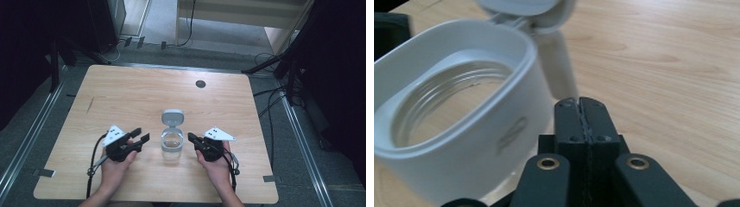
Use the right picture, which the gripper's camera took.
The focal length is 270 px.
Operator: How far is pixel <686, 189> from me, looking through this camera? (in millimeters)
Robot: ~161 millimeters
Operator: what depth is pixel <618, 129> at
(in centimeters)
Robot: ~20.1 centimeters
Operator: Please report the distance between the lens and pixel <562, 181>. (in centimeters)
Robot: ~6.5 centimeters
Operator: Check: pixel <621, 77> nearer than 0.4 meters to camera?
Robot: yep
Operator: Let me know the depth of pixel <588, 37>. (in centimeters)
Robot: ~29.2 centimeters
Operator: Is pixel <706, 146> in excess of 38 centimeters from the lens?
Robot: nope
